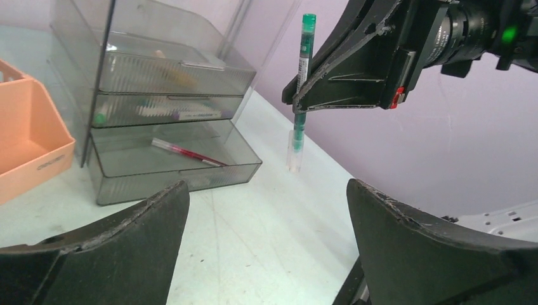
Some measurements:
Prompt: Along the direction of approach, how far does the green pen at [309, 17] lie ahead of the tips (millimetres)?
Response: Around 109 millimetres to go.

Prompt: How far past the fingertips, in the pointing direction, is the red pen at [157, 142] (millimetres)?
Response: 200 millimetres along the approach axis.

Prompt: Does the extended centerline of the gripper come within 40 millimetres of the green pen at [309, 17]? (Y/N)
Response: N

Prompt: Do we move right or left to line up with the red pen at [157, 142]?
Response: Easy: left.

